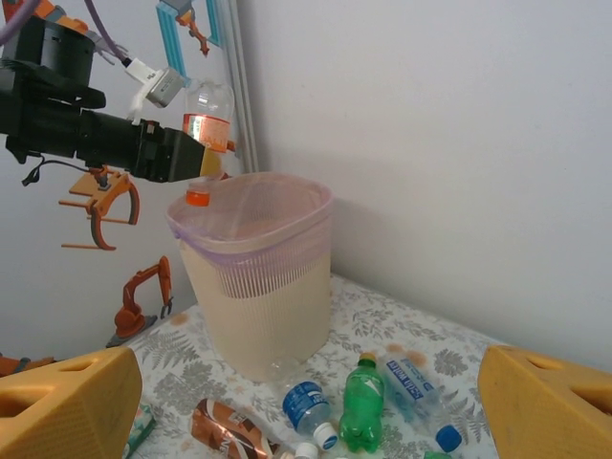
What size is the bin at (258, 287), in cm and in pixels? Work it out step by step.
True size ≈ 38.6 cm
Edges: (250, 173), (250, 379)
Size in the image = 379 - 173 = 206 px
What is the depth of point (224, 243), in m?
0.509
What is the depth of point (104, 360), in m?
0.082
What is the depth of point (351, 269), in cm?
96.8
